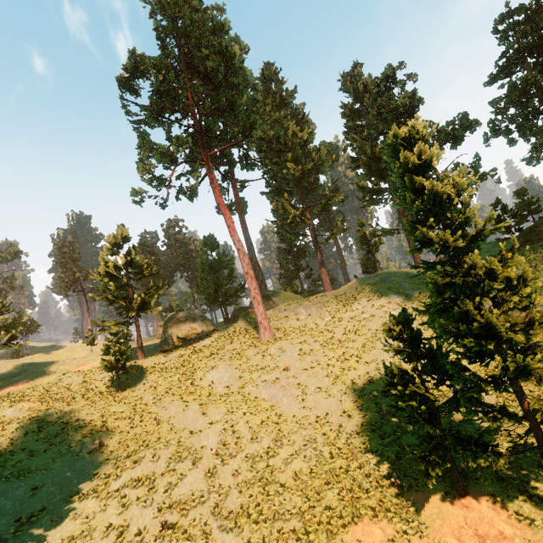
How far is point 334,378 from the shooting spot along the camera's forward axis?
22578 mm

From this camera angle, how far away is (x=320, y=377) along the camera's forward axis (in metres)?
22.9

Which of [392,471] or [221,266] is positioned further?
[221,266]

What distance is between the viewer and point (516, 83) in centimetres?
2691

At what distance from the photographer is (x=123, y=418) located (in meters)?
21.3

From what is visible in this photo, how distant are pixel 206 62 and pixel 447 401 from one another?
38.4 m

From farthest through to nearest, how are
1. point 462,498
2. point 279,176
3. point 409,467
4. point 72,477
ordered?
1. point 279,176
2. point 72,477
3. point 409,467
4. point 462,498

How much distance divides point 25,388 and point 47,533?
68.1ft

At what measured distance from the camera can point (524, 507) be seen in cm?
1107

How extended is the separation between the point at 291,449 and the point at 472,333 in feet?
43.2

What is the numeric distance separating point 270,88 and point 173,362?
193 ft

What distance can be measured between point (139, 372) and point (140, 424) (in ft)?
31.9

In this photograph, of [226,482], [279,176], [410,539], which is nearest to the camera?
[410,539]

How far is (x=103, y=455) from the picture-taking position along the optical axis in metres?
18.1

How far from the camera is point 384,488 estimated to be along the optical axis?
14.2 metres

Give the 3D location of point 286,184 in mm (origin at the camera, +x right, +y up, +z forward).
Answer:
(3032, 17757, 55438)

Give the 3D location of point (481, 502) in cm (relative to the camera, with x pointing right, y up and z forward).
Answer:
(928, -1021, 1199)

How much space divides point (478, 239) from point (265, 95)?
59.6m

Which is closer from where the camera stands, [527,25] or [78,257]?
[527,25]

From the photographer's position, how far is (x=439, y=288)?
10375mm

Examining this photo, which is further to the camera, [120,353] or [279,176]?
[279,176]

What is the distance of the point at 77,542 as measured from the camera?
45.0ft

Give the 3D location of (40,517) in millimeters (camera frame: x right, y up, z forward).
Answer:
(-12501, -13281, 14680)
